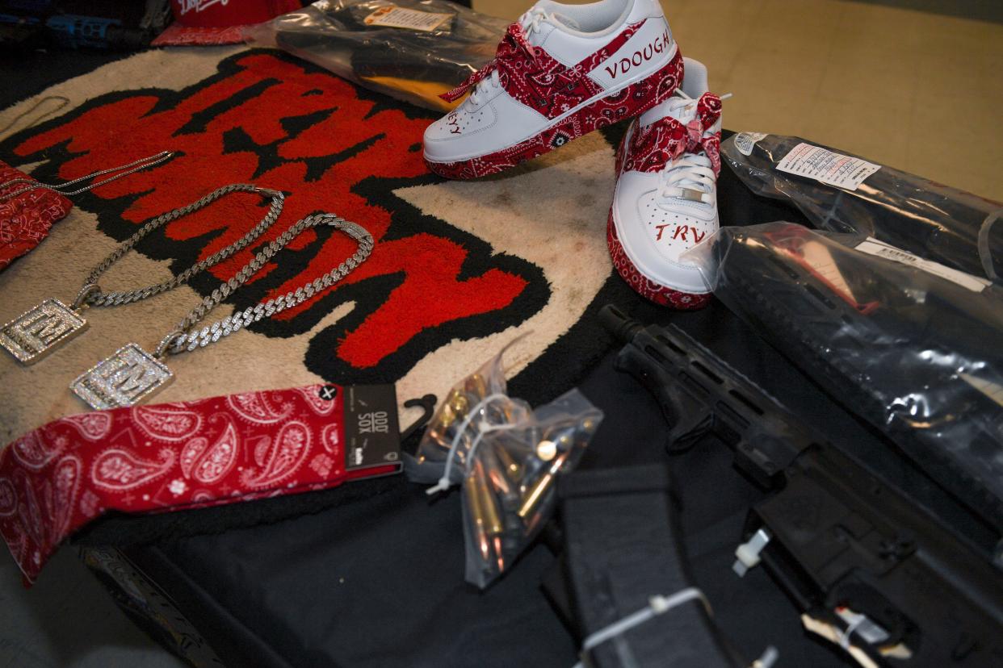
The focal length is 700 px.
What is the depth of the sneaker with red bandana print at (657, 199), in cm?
93.5
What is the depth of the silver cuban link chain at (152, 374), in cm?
89.0
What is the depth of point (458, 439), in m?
0.68
